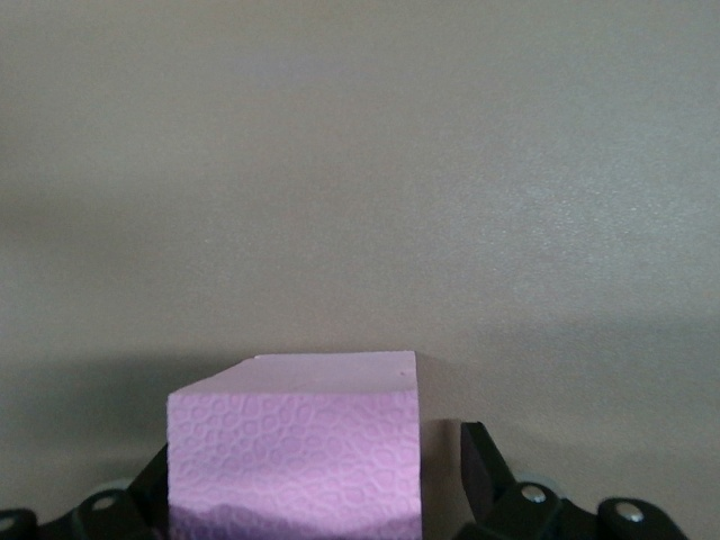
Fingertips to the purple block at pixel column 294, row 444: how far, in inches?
3
